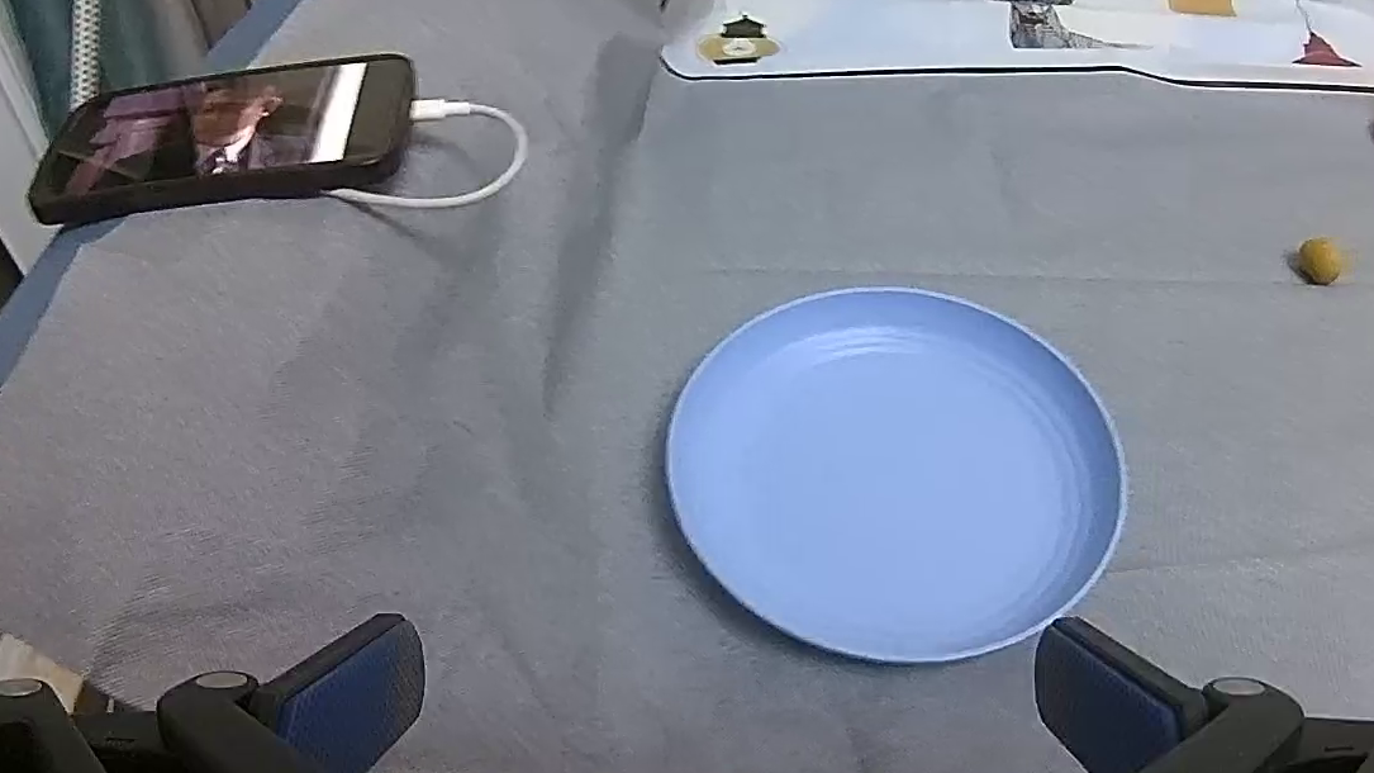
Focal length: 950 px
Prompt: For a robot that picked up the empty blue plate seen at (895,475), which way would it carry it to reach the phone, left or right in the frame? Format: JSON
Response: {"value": "left"}

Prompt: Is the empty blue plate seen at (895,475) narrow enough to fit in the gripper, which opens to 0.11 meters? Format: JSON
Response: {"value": false}

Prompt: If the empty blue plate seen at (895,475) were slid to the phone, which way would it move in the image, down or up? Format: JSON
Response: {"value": "up"}

